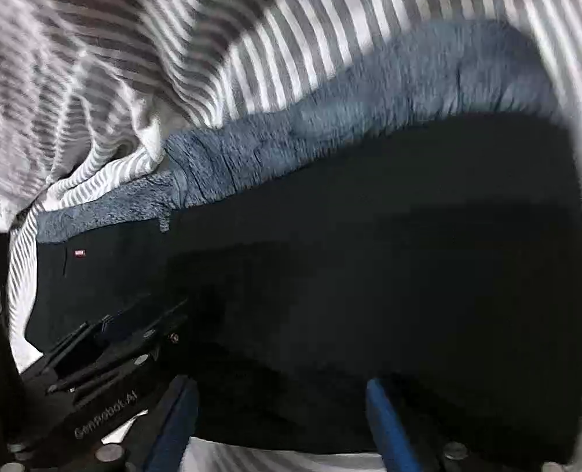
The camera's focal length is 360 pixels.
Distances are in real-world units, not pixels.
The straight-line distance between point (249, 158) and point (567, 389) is 21.5 centimetres.
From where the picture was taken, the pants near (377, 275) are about 16.8 centimetres away.
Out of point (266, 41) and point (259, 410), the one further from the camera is point (266, 41).
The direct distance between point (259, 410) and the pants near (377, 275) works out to 10.5 centimetres.
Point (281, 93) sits 24.6 centimetres from the camera.
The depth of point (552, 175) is 12.9 centimetres.
